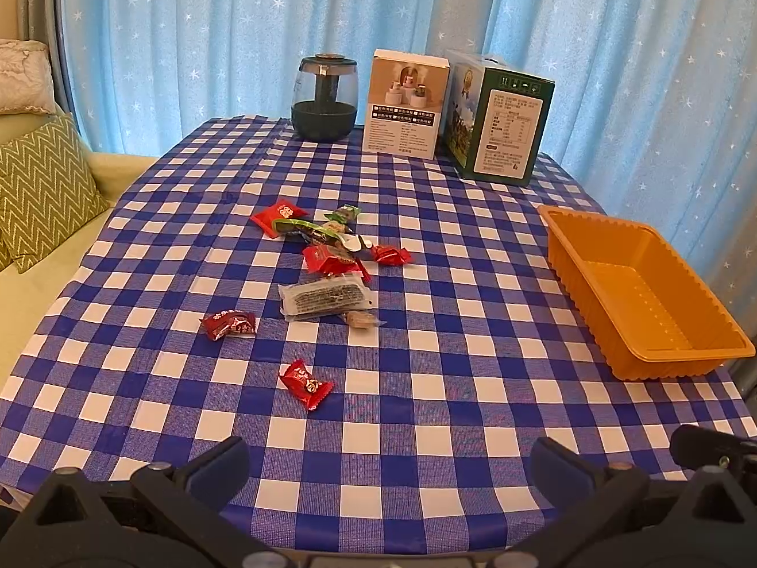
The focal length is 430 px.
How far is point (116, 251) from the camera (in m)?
0.44
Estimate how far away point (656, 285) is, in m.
0.52
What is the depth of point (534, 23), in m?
0.73
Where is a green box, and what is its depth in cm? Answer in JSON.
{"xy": [495, 111], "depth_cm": 61.2}
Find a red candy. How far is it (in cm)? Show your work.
Pixel: (301, 383)
Opposite edges: (287, 367), (323, 398)
Size in the image = sqrt((323 - 287)**2 + (398 - 367)**2) = 48 px
Actual size ~ 3.7 cm
Distance from the camera = focal length * actual size / size in the image = 430 * 3.7 / 48 = 33.1 cm
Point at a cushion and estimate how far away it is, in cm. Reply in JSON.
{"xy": [36, 181], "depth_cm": 84.6}
